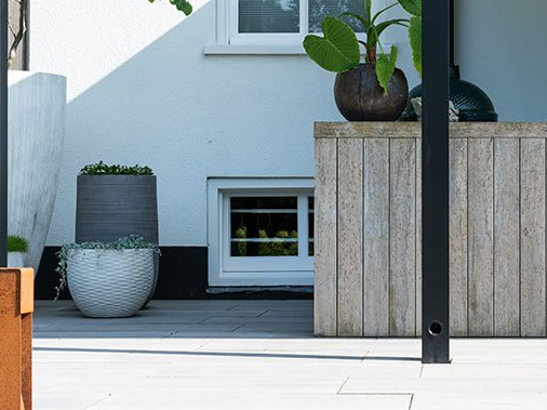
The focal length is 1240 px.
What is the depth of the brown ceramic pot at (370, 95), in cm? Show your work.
Endpoints: (333, 91), (408, 91)
Actual span ≈ 34.2 cm
Span in pixels = 408 − 333 = 75 px
Depth = focal length × actual span / span in pixels = 1240 × 34.2 / 75 = 565.4 cm
